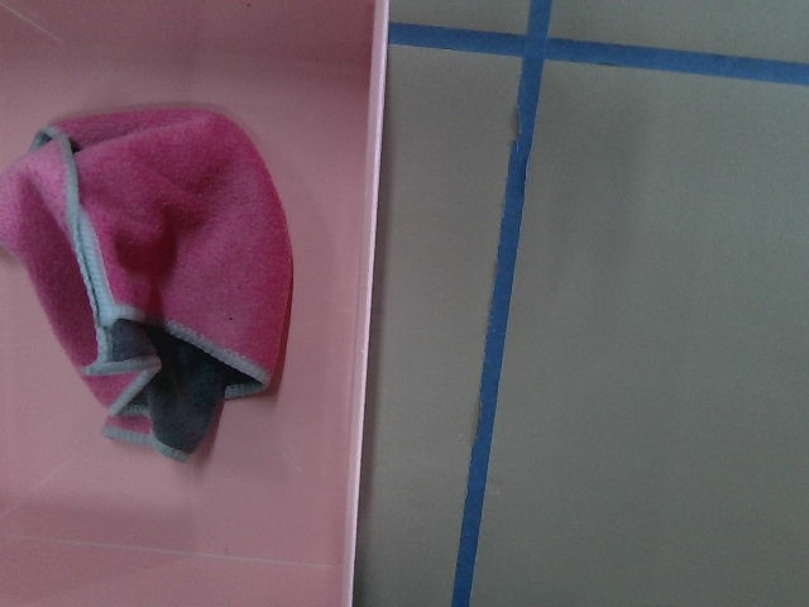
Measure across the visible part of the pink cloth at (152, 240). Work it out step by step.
Real size: about 15.9 cm
Opposite edges: (84, 118), (238, 395)
Size in the image = sqrt((238 - 84)^2 + (395 - 118)^2) = 317 px
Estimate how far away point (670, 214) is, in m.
0.30
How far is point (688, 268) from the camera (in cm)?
30.2
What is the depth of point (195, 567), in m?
0.33
